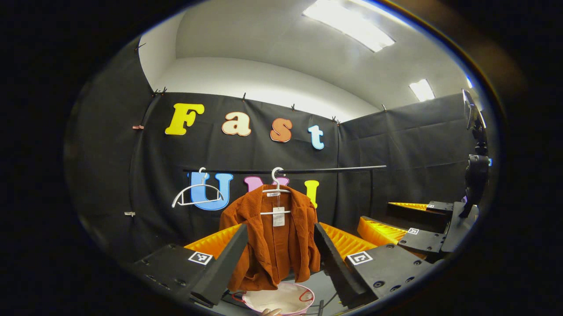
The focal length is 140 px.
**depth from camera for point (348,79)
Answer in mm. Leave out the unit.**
1967

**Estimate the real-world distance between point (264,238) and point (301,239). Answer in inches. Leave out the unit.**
6.5

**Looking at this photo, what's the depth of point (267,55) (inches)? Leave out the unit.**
67.6

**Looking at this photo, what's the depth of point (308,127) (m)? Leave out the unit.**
1.347

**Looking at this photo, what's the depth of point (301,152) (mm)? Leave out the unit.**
1247

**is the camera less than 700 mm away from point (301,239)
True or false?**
True.

